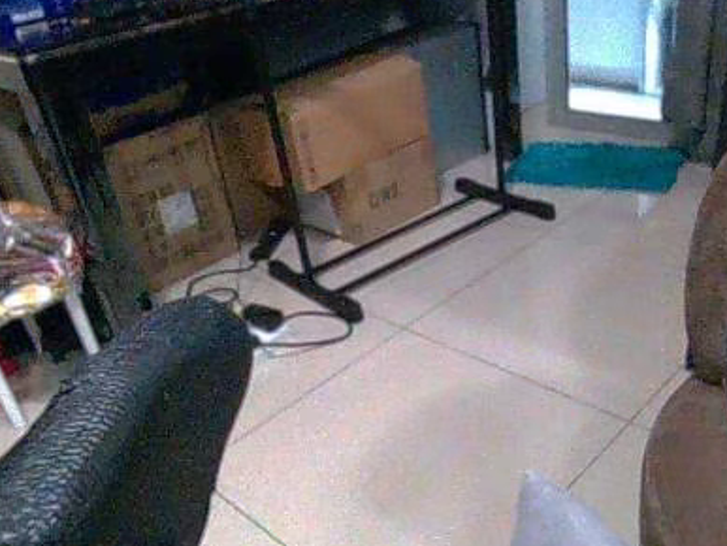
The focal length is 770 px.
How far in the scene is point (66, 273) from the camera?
150.9 centimetres

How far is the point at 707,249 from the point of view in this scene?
0.763 meters

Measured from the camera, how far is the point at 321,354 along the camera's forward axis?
1612mm

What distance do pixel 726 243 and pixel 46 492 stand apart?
2.593ft

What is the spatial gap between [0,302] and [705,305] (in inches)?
48.40

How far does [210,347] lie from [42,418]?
1.8 centimetres

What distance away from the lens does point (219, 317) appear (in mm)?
90

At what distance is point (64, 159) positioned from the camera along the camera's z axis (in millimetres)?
1452

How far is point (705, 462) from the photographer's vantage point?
715mm

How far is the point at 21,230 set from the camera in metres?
1.465

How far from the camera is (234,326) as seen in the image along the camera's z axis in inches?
3.55

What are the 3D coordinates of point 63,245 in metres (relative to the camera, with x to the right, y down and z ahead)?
(-0.571, -0.052, 1.522)

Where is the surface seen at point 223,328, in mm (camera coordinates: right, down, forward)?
(-16, 6, 89)

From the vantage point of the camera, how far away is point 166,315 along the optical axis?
3.83 inches

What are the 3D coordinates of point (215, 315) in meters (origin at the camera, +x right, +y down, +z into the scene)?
(-0.017, 0.005, 0.090)
